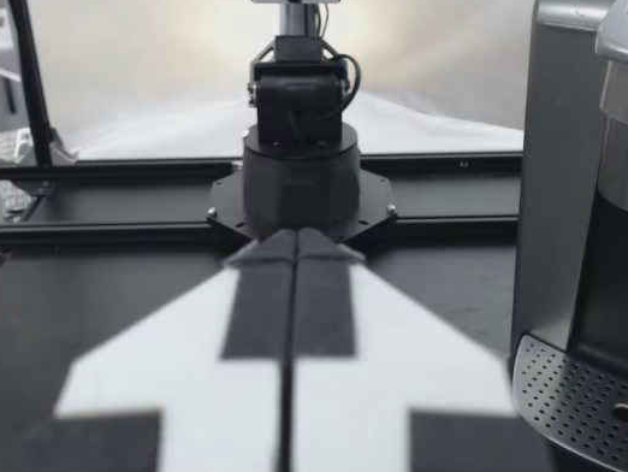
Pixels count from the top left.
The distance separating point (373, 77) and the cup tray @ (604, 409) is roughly 71.7 centimetres.
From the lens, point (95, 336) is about 66.7 centimetres away.
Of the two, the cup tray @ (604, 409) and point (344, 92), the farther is point (344, 92).
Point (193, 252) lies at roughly 80.3 centimetres from the camera.
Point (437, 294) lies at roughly 72.0 centimetres from the camera.
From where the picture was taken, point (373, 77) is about 114.5 centimetres away.
